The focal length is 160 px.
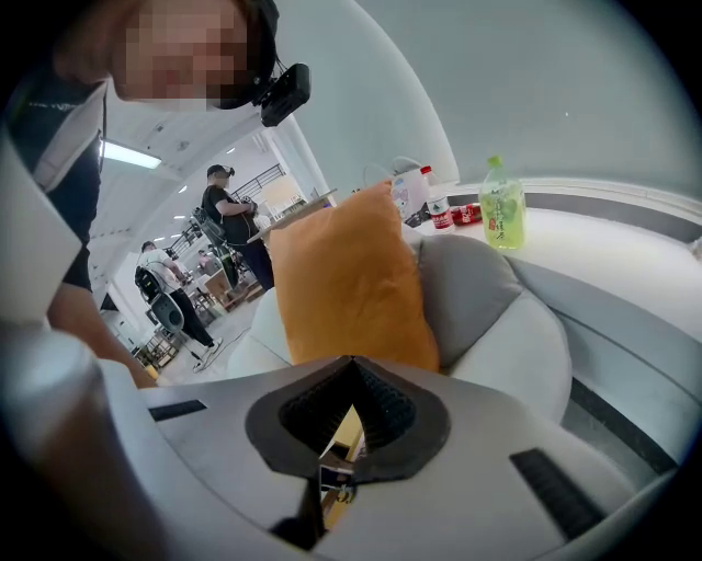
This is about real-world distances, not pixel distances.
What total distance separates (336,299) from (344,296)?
21mm

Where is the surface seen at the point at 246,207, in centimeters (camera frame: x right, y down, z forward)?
(-99.1, -63.9, 133.4)

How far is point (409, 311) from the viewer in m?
0.315

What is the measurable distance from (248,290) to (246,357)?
9.915ft

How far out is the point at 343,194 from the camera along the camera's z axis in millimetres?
1667

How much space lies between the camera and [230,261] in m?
1.370

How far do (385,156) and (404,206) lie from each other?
13.29 inches

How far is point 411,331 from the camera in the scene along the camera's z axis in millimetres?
313

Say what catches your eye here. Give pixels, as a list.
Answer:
- green bottle (504, 203)

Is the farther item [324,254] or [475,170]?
[475,170]

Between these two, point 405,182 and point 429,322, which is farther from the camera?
point 405,182

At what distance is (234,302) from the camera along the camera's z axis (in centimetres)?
298.5

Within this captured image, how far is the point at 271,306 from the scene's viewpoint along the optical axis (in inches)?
20.35

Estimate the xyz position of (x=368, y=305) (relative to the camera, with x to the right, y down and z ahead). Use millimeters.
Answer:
(31, 58, 322)

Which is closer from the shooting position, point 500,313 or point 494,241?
point 500,313

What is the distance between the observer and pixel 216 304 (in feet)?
9.781

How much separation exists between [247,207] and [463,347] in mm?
1797

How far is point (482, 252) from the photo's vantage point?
0.977ft
